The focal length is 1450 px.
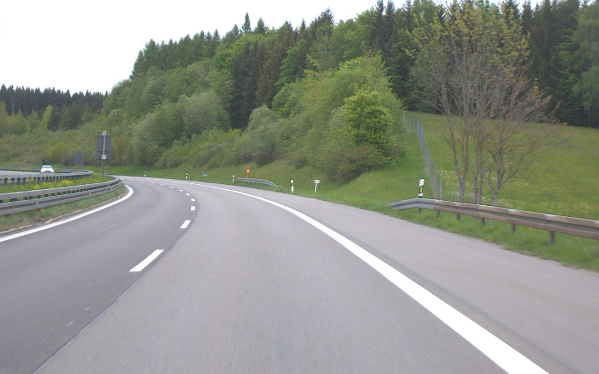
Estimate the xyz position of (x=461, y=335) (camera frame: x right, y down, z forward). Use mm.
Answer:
(1513, 1384, 13552)

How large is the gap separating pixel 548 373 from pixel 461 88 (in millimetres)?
51954

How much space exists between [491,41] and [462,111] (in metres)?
3.56

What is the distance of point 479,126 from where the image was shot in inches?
2464

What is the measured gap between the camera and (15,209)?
37.8 meters

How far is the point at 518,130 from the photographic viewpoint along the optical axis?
195 ft

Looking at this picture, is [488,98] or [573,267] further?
[488,98]

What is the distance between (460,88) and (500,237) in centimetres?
2974

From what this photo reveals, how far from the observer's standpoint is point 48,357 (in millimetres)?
11867

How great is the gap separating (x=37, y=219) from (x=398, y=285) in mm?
22452

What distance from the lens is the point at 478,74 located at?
6231 cm

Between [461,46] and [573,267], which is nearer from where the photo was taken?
[573,267]

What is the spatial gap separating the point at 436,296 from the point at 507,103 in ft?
147

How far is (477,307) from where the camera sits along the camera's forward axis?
53.6 ft

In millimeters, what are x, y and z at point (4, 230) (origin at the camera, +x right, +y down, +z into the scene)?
(-7069, 1024, 34669)

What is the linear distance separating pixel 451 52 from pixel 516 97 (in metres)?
4.36

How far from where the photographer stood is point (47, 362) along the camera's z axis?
11424 millimetres

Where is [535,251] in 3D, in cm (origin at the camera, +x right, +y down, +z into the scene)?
(449, 123, 2763)

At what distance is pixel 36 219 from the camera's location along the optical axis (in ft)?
132

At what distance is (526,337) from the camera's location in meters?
13.4
